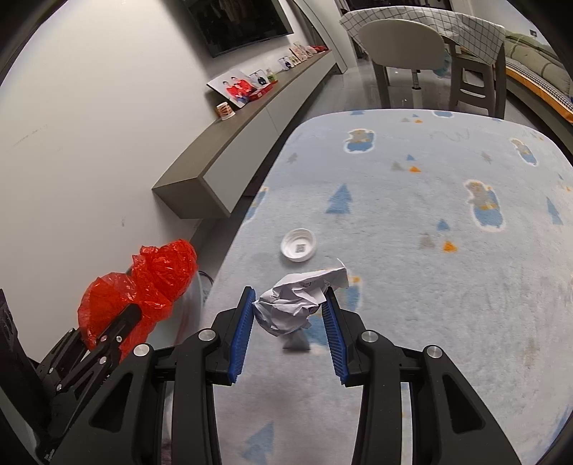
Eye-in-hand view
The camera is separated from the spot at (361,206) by 10.3 inches.
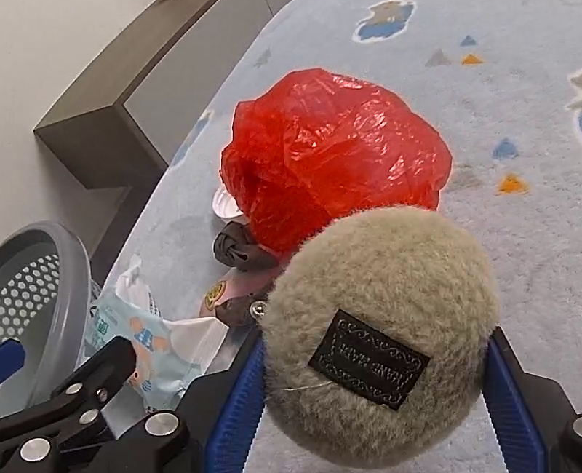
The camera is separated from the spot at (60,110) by 32.7 inches.
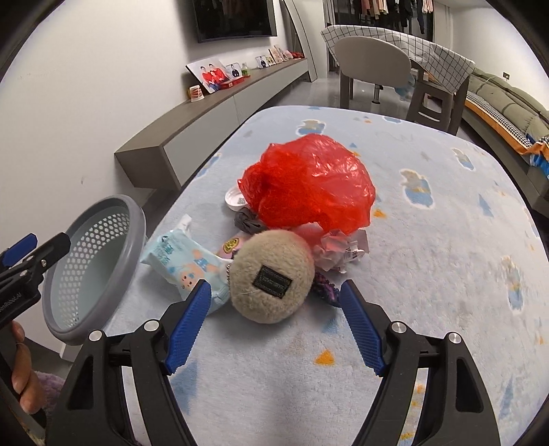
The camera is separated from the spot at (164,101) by 31.5 inches.
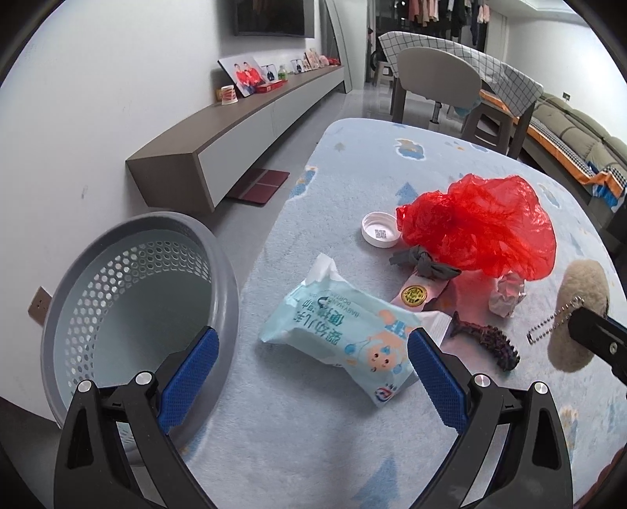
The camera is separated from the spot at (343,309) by 5.3 inches.
